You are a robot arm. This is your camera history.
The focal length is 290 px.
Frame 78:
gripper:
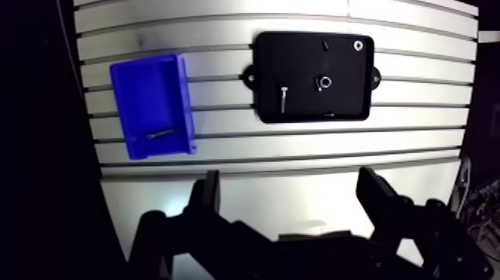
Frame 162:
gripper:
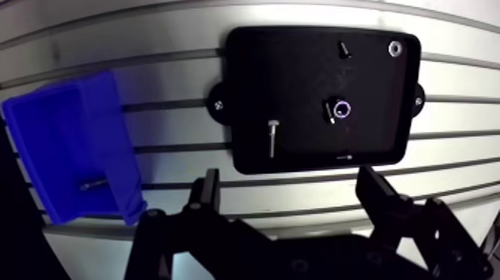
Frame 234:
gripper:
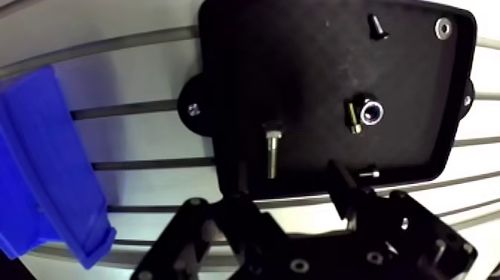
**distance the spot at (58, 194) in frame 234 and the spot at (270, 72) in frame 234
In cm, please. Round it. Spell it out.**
Seventeen centimetres.

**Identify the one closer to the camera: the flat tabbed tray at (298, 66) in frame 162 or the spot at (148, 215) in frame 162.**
The spot at (148, 215) in frame 162.

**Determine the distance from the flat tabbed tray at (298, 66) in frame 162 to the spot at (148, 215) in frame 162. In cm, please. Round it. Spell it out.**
Twenty-one centimetres.

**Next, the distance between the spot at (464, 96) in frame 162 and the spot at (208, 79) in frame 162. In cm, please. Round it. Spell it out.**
Thirty-two centimetres.

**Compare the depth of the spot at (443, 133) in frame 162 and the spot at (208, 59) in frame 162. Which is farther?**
The spot at (443, 133) in frame 162.

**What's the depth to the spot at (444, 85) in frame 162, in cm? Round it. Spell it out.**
Twenty-eight centimetres.

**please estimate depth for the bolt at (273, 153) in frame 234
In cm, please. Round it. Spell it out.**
Twenty centimetres.

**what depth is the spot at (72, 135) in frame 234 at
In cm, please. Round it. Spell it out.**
Twenty centimetres.

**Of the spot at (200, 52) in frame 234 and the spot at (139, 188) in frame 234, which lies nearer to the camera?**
The spot at (200, 52) in frame 234.

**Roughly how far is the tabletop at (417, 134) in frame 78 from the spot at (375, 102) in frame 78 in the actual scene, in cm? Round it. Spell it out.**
Thirteen centimetres.

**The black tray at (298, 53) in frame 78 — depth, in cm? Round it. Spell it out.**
Forty-four centimetres.

